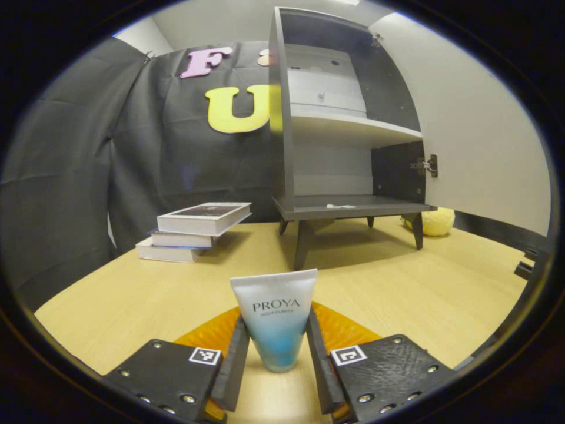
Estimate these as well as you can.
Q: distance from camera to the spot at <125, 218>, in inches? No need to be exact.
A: 27 inches
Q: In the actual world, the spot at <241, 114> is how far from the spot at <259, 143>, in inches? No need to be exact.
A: 8 inches
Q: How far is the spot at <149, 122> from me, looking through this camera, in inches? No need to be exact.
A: 26 inches
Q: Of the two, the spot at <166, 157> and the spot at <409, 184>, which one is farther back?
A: the spot at <166, 157>
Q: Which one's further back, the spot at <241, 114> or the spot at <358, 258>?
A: the spot at <241, 114>
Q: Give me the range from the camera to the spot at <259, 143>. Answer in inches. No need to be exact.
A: 30 inches
